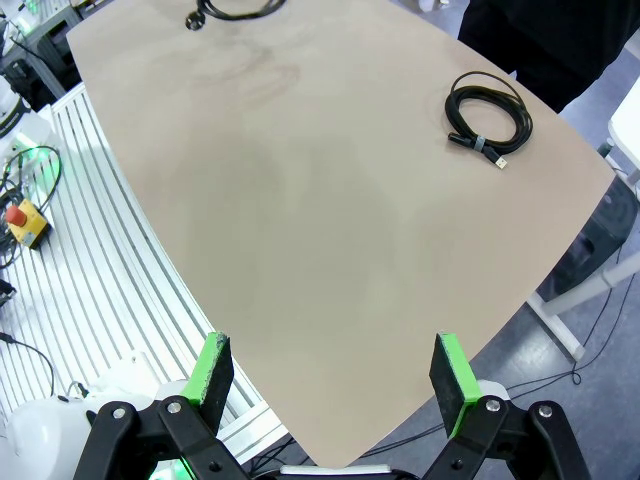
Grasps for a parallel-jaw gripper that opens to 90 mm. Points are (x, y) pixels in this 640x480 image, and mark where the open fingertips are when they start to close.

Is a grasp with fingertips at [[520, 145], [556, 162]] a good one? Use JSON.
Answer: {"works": false, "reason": "finger_hits_object"}

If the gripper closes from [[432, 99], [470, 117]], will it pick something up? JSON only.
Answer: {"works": true}

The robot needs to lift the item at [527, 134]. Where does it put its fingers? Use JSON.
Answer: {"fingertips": [[511, 125], [535, 138]]}

